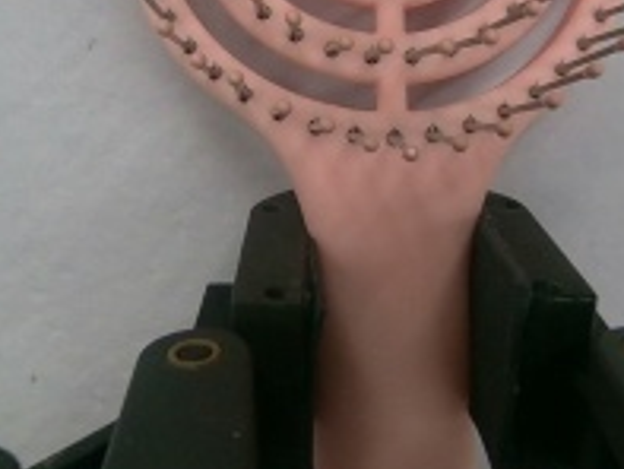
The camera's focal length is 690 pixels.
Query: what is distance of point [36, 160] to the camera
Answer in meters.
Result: 0.107
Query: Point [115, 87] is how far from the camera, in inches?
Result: 4.1
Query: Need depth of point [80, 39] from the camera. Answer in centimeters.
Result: 10.4
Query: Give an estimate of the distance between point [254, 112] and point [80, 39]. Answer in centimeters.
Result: 4.1
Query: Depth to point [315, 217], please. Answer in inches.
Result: 3.2
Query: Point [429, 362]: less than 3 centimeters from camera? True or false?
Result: False.
